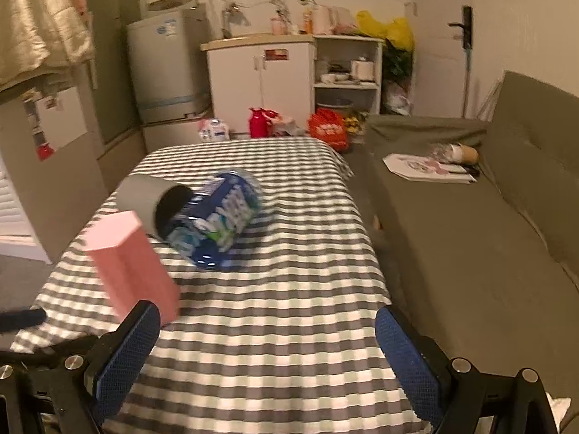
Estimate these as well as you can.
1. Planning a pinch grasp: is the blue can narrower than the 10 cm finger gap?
yes
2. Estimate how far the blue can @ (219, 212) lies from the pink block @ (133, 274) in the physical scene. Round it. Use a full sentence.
From the pink block @ (133, 274) to the blue can @ (219, 212) it is 10 cm.
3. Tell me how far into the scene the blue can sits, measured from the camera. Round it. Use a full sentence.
The range from the camera to the blue can is 27 cm.
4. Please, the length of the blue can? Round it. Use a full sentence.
Tip to tip, the blue can measures about 12 cm.
